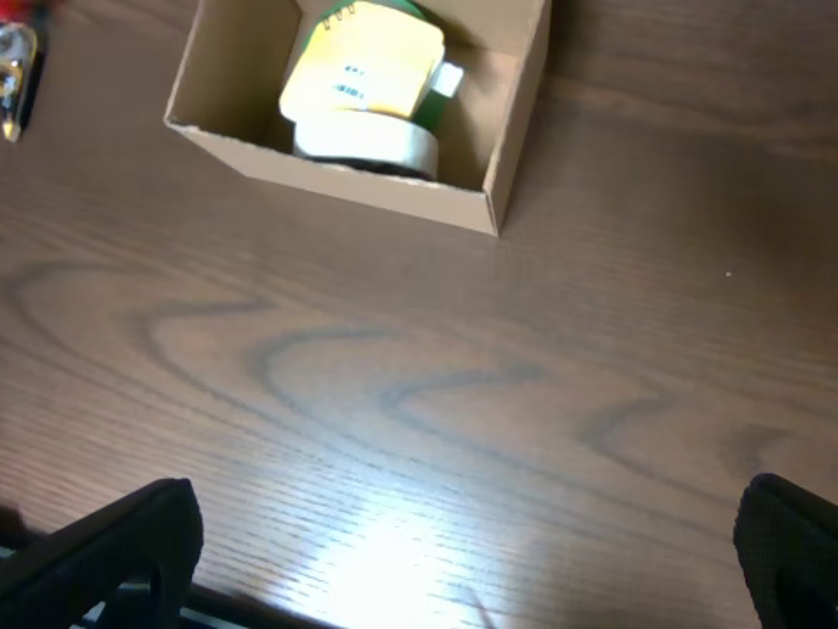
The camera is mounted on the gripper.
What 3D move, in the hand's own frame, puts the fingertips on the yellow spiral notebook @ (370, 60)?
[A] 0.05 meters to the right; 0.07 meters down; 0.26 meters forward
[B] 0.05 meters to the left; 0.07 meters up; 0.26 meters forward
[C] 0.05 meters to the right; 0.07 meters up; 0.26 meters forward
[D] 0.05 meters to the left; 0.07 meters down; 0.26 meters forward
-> B
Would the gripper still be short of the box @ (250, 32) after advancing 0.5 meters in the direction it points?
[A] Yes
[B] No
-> B
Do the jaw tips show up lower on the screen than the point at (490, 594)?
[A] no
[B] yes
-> A
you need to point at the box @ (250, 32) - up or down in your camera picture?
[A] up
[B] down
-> A
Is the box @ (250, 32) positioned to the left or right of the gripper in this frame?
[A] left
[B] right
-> A
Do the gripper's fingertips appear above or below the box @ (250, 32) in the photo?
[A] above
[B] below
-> B
